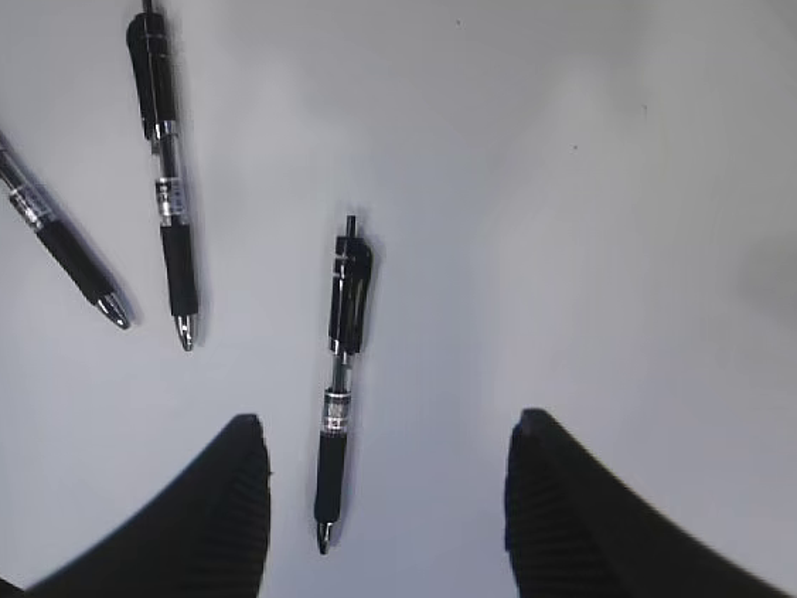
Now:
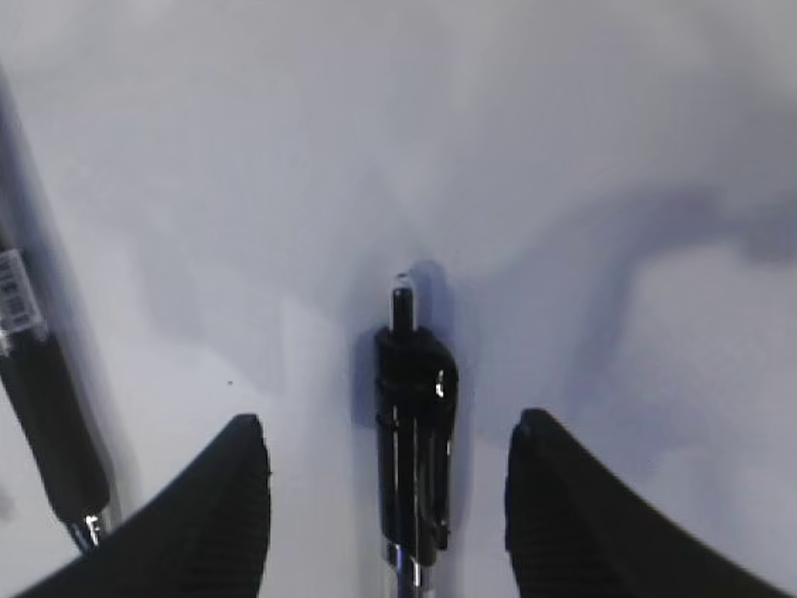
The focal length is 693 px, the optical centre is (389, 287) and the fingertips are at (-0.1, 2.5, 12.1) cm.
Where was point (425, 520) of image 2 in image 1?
[350, 326]
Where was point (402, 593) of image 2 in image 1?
[336, 367]
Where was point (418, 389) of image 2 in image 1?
[354, 257]
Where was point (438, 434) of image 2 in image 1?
[363, 281]
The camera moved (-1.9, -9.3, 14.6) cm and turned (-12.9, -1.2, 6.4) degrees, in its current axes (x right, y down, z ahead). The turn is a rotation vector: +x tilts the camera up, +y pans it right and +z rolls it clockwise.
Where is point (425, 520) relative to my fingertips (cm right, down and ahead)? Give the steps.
In image 1: (350, 326)
Lens distortion: small
Without the rotation = (350, 326) rotated by (12.9, 1.2, -6.4) degrees = (360, 173)
Parallax in y = 173 − 520 = -347 px
Pixels from centre = 173 − 287 = -114 px
Depth = (focal length × move down − pixels from centre × move ahead) / parallax = (693 × (-9.3) − (-114) × 14.6) / (-347) = (-6444.9 − (-1664.4)) / (-347) = -4780.5 / (-347) = 13.8 cm
Right of the camera = (x − centre x) × depth / focal length = (425 − 389) × 13.8 / 693 = 0.7 cm
Down from the camera = (y − centre y) × depth / focal length = (520 − 287) × 13.8 / 693 = 4.6 cm
Offset = (right, down, depth) − fingertips = (0.7, 4.6, 13.8) − (-0.1, 2.5, 12.1) = (0.8, 2.1, 1.7) cm
Is that point where the fingertips would close? no
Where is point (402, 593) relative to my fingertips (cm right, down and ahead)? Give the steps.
In image 1: (336, 367)
Lens distortion: small
Without the rotation = (336, 367) rotated by (12.9, 1.2, -6.4) degrees = (351, 215)
Parallax in y = 215 − 593 = -378 px
Pixels from centre = 215 − 287 = -72 px
Depth = (focal length × move down − pixels from centre × move ahead) / parallax = (693 × (-9.3) − (-72) × 14.6) / (-378) = (-6444.9 − (-1051.2)) / (-378) = -5393.7 / (-378) = 14.3 cm
Right of the camera = (x − centre x) × depth / focal length = (402 − 389) × 14.3 / 693 = 0.3 cm
Down from the camera = (y − centre y) × depth / focal length = (593 − 287) × 14.3 / 693 = 6.3 cm
Offset = (right, down, depth) − fingertips = (0.3, 6.3, 14.3) − (-0.1, 2.5, 12.1) = (0.4, 3.8, 2.2) cm
Is that point where the fingertips would close? no
